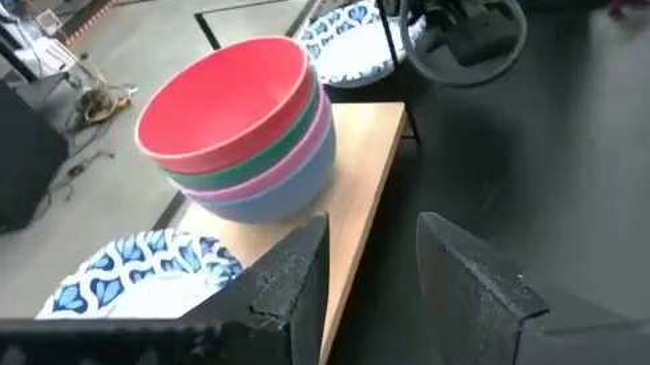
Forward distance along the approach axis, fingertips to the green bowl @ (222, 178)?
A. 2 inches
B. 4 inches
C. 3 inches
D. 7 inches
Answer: D
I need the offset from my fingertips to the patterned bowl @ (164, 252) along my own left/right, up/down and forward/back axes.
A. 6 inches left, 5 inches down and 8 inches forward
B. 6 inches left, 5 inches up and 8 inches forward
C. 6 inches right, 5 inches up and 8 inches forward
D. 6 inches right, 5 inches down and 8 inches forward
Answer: A
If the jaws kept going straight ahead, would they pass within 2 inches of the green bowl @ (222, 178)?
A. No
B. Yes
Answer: A
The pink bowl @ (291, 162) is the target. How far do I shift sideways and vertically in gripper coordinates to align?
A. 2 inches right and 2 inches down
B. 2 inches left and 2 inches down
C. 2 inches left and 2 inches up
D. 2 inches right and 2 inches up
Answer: B
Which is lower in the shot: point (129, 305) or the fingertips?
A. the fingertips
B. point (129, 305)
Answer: B
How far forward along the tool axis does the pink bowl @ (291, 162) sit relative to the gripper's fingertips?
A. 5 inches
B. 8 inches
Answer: B
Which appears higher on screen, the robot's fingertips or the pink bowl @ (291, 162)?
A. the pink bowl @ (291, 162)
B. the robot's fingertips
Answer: A
